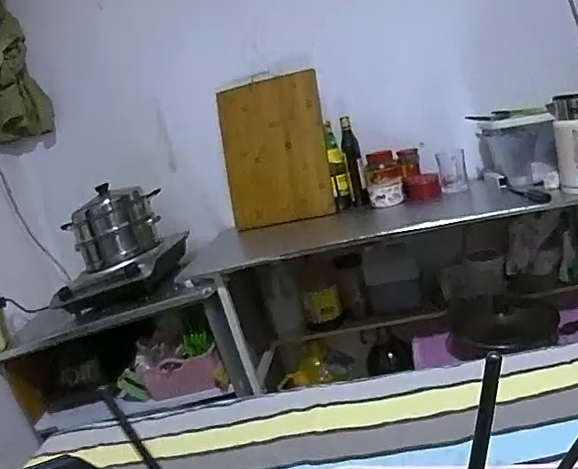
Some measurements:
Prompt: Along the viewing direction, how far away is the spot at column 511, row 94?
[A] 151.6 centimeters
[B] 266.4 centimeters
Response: A

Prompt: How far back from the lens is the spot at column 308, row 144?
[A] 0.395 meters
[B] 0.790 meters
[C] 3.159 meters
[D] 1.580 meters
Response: D

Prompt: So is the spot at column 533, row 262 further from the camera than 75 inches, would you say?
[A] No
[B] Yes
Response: A

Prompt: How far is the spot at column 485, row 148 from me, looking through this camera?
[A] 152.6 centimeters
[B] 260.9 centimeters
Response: A

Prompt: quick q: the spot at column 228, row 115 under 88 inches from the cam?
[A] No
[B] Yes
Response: B

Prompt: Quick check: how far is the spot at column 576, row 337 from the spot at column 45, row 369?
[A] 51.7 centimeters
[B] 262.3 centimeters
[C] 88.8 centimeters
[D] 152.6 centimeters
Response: D

